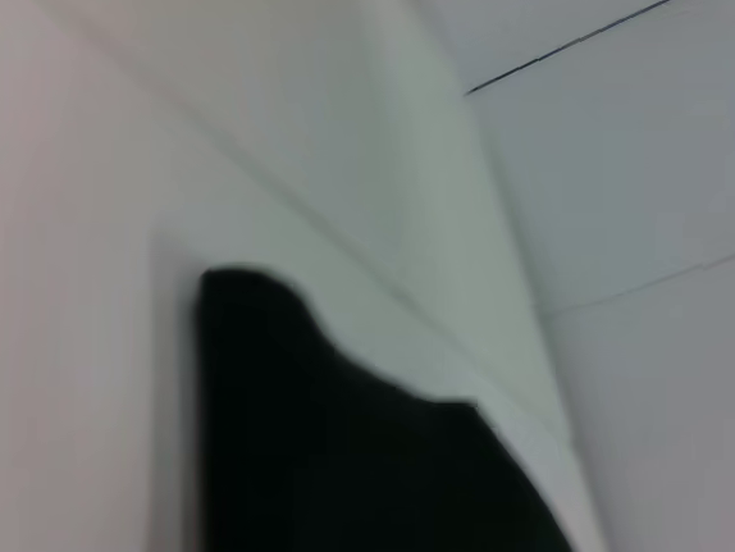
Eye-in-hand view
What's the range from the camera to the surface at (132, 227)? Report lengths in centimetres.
27.8

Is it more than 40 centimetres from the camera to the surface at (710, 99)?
yes

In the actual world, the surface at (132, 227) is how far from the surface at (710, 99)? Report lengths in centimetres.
87.9

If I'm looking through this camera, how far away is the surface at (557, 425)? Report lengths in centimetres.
82.1

